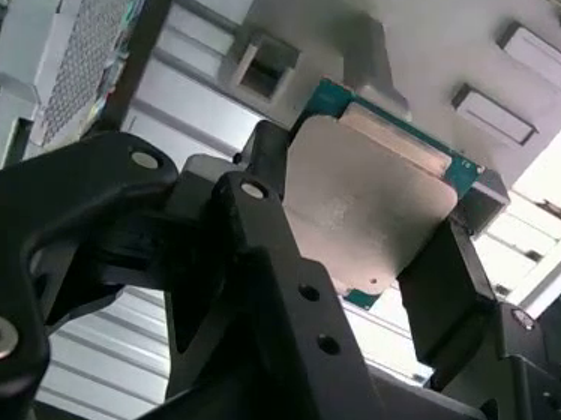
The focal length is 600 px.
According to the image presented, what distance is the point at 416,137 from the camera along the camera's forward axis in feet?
0.45

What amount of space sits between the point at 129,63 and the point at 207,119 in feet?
0.21

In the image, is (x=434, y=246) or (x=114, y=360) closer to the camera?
(x=434, y=246)

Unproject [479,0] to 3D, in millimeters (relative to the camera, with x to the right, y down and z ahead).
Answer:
(121, -128, 357)

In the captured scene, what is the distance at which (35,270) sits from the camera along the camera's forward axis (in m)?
0.08

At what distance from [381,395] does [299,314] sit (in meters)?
0.02

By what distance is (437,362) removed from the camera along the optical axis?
4.91 inches

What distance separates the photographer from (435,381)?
120 millimetres

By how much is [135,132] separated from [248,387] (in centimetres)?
37.3

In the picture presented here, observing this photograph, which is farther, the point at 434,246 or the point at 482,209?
the point at 482,209

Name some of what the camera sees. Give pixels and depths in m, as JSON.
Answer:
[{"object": "cpu", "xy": [372, 207], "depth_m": 0.143}]

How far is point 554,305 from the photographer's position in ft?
4.87

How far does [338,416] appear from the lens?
6.6 cm

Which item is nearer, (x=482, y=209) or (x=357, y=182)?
(x=357, y=182)

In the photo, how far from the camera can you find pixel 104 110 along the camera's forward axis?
1.315 ft

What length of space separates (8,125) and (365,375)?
0.765 ft

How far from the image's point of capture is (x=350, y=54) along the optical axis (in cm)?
35.3

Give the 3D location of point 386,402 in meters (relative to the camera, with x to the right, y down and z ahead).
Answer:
(0.015, 0.027, 0.082)
